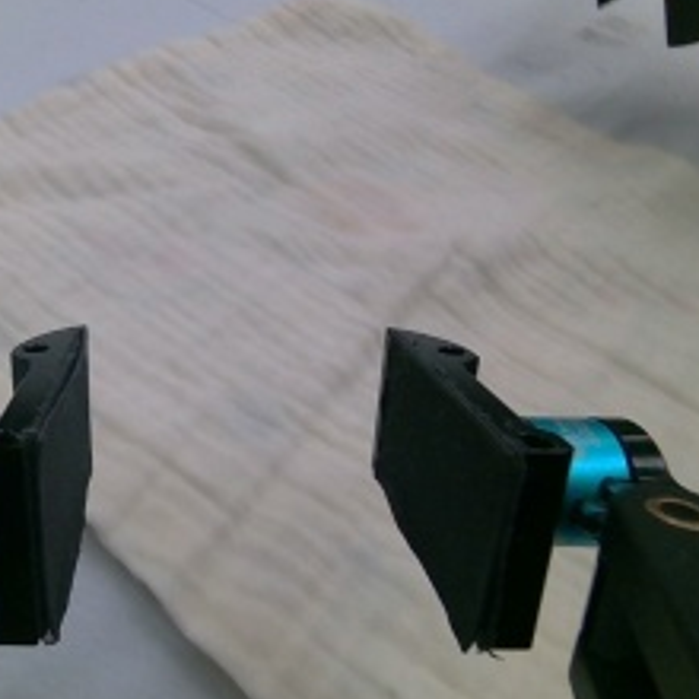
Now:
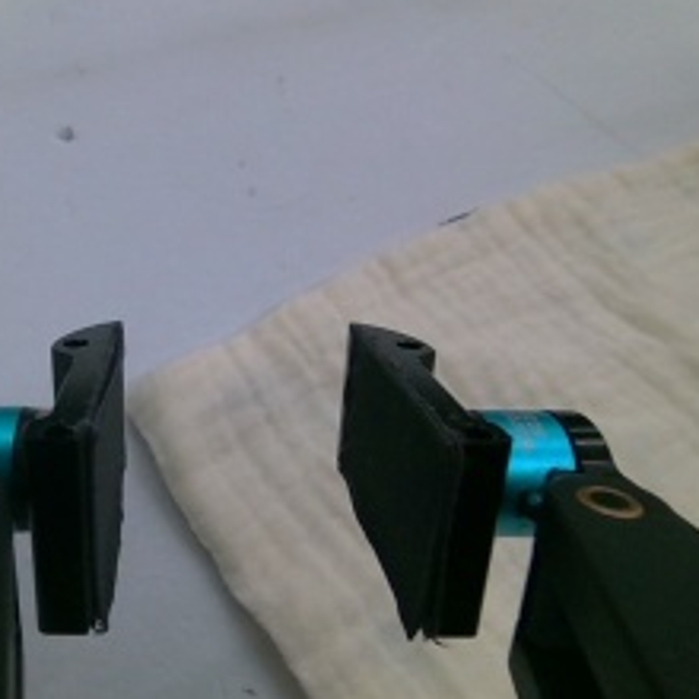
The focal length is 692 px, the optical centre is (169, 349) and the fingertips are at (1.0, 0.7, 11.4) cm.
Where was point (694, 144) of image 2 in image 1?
[268, 8]
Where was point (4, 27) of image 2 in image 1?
out of view
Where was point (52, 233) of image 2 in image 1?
out of view
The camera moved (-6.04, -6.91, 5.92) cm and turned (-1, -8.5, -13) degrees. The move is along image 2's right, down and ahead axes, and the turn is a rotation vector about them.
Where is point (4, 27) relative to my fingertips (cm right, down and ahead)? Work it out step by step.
In image 1: out of view, so can't triangulate
Depth ≈ 24.0 cm
Right of the camera = (x - centre x) × depth / focal length = (4 - 169) × 24.0 / 692 = -5.7 cm
Down from the camera = (y - centre y) × depth / focal length = (27 - 349) × 24.0 / 692 = -11.2 cm
Offset = (right, down, depth) - fingertips = (-5.7, -11.2, 24.0) - (1.0, 0.7, 11.4) = (-6.7, -11.9, 12.6) cm
Between the fingers? no
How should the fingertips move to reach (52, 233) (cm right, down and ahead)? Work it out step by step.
In image 1: out of view, so can't triangulate
Depth ≈ 18.9 cm
Right of the camera = (x - centre x) × depth / focal length = (52 - 169) × 18.9 / 692 = -3.2 cm
Down from the camera = (y - centre y) × depth / focal length = (233 - 349) × 18.9 / 692 = -3.2 cm
Offset = (right, down, depth) - fingertips = (-3.2, -3.2, 18.9) - (1.0, 0.7, 11.4) = (-4.2, -3.9, 7.5) cm
Between the fingers? no
